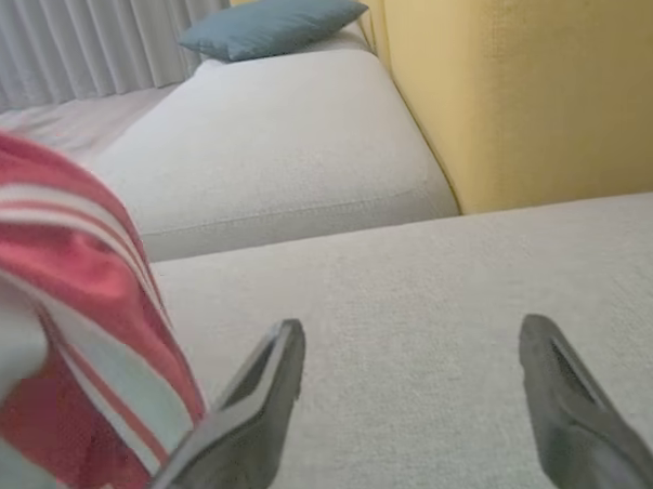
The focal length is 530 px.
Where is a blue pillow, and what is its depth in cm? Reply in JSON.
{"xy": [265, 28], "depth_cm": 155.9}
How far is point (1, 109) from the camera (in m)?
3.453
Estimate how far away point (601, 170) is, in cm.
57.0
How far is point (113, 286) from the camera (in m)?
0.161
